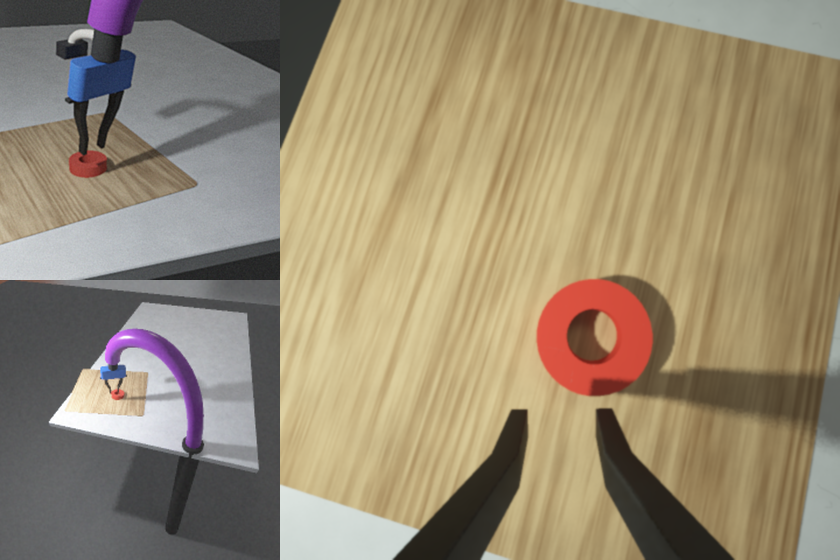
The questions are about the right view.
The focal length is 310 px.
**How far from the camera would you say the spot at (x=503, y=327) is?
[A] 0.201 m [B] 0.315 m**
[A]

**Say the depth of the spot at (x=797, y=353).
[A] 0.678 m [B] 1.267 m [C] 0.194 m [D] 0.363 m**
[C]

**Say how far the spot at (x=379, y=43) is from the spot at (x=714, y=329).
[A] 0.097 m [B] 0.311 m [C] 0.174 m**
[B]

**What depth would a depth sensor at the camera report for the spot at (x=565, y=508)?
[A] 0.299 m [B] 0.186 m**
[B]

